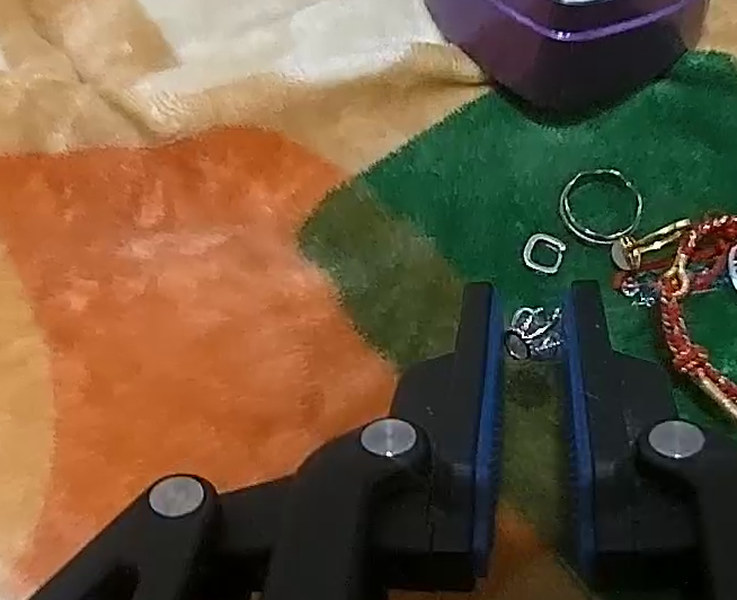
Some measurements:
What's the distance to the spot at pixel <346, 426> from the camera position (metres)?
approximately 0.132m

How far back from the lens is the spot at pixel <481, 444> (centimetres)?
approximately 8.8cm

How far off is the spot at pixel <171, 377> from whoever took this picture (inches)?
approximately 5.0in

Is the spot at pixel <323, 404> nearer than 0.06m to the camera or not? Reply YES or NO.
NO

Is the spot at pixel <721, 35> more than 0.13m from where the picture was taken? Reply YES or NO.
YES

